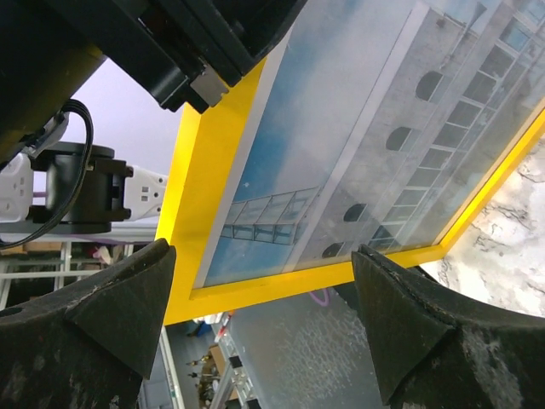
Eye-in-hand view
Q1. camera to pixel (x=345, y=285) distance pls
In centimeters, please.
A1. 52.1 cm

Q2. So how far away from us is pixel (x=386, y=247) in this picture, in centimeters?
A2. 31.5 cm

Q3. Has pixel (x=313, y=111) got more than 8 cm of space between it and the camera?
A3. Yes

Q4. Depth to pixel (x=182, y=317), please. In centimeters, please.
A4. 19.2 cm

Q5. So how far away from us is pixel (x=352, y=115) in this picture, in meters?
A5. 0.185 m

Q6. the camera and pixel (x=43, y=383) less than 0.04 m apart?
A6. No

